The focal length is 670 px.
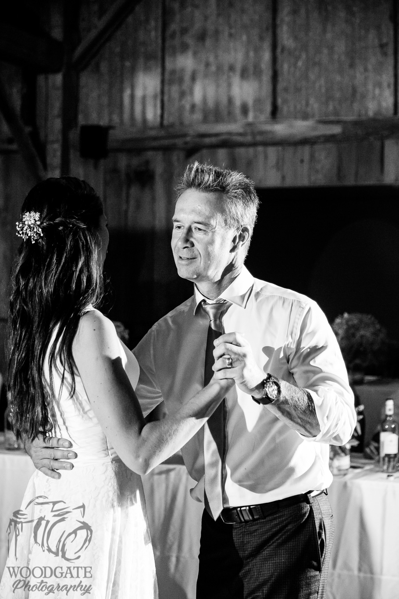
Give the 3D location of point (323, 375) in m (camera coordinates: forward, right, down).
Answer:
(1.76, 0.33, 0.20)

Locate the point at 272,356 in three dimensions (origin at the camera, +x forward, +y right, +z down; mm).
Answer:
(1892, 207, 162)

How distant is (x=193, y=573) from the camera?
9.09 ft

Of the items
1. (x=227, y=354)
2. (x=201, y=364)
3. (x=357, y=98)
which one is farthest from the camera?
(x=357, y=98)

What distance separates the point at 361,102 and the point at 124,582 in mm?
5395

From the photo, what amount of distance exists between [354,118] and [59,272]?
506cm

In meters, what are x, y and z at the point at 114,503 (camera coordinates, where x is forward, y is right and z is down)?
(1.70, -0.21, 0.52)

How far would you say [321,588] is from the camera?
182 cm

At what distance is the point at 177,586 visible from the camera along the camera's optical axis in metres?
2.79

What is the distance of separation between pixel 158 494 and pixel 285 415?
4.35 ft

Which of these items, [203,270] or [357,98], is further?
[357,98]

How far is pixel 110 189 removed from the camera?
276 inches

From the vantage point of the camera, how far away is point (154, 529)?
2826 millimetres

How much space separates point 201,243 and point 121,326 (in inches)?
88.4

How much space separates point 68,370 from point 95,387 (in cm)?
9

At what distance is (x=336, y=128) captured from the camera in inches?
242

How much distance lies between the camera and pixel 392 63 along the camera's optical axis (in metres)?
6.06

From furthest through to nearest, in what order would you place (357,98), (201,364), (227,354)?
1. (357,98)
2. (201,364)
3. (227,354)

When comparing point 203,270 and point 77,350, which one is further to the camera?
point 203,270

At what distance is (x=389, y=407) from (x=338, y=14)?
4602 millimetres

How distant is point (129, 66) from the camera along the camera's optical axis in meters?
6.81

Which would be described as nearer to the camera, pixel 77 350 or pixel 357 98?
pixel 77 350

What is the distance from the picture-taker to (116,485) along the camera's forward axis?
5.63 ft
